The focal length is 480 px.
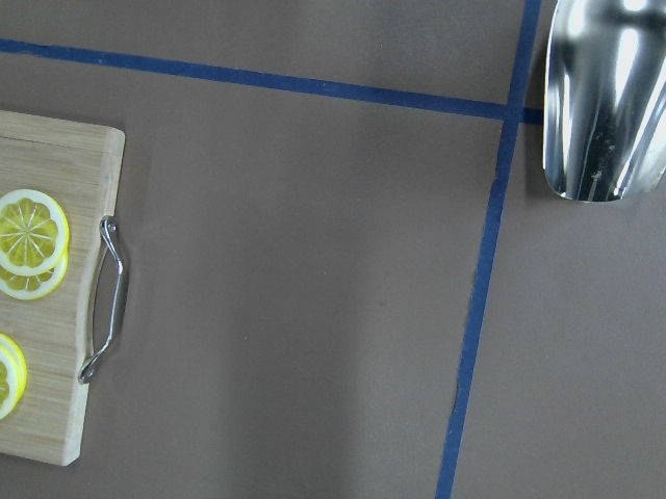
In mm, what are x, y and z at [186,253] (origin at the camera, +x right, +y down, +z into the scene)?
(-104, 4, 340)

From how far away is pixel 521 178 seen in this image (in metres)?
0.32

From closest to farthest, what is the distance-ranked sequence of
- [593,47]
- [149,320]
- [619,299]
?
[593,47], [619,299], [149,320]

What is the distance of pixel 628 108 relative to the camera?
0.29 m

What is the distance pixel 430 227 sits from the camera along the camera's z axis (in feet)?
1.06

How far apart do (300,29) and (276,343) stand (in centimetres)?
21.6

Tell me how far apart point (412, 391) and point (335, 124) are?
0.622ft

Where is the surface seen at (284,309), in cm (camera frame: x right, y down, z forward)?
(-3.5, 4.3, 33.5)

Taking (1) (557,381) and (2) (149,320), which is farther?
(2) (149,320)

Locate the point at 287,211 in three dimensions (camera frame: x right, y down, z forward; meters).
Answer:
(-0.032, -0.025, 0.332)

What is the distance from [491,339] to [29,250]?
31.8 cm

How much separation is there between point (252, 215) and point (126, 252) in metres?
0.10

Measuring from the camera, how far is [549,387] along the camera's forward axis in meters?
0.32

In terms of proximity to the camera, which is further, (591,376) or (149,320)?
(149,320)

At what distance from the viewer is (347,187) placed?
1.075 feet

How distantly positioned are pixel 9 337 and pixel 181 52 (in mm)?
234

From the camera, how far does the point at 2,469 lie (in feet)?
1.18

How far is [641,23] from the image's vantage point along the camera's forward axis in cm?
28.2

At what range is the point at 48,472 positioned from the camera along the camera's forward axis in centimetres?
35.6

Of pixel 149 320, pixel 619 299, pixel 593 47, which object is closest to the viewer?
pixel 593 47

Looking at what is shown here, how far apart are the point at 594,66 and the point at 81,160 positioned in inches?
13.18

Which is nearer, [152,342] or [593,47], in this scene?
[593,47]

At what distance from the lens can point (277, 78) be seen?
1.082 ft
